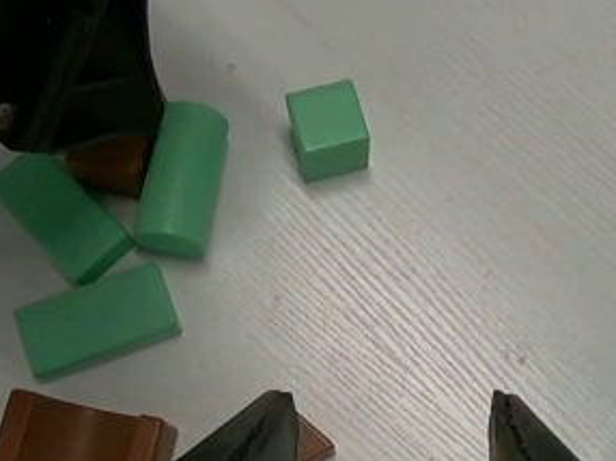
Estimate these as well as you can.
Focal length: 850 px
Query: Does the green bar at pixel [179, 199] fall inside the right half of the frame?
Result: No
Query: Which side should I shove the green bar from, right or left, so it slides out of the frame across the more distant side edge?
Result: Left
Query: Which side should I shove the green block at pixel [78, 233] from, right or left, so it slides out of the frame across the more distant side edge?
Result: Left
